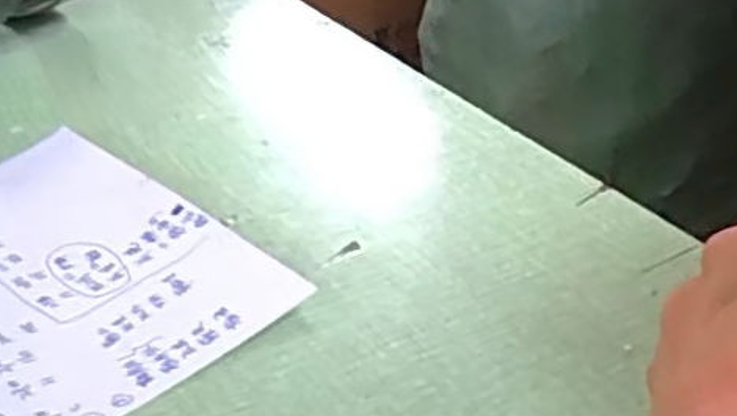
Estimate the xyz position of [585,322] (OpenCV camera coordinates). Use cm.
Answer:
(6.4, 3.4, 27.4)

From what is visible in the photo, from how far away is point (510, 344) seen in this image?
0.27 meters

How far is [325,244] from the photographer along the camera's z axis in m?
0.31

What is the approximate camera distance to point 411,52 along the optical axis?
1742mm

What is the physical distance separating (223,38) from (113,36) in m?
0.06

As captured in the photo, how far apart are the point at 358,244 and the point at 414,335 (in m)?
0.05

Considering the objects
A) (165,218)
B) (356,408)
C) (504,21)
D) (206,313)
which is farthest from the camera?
(504,21)

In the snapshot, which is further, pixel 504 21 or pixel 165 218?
pixel 504 21

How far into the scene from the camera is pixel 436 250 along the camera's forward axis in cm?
30.7

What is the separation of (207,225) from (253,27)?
20.2 centimetres

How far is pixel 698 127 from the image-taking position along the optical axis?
1.30m

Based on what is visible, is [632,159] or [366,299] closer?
[366,299]

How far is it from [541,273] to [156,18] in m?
0.30

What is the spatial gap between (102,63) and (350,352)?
0.25m

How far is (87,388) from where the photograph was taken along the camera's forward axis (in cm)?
24.9

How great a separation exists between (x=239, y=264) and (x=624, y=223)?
13.1cm

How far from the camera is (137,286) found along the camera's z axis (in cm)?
28.8

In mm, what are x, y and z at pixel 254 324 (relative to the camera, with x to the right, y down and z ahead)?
(-34, 35, 272)

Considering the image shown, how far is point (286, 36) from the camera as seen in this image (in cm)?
47.7

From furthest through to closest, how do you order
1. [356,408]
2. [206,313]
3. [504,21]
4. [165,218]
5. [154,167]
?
[504,21] > [154,167] > [165,218] > [206,313] > [356,408]

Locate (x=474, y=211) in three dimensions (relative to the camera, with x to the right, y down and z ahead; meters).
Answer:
(0.037, 0.001, 0.327)

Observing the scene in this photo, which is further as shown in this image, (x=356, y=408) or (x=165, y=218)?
(x=165, y=218)

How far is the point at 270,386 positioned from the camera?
252mm
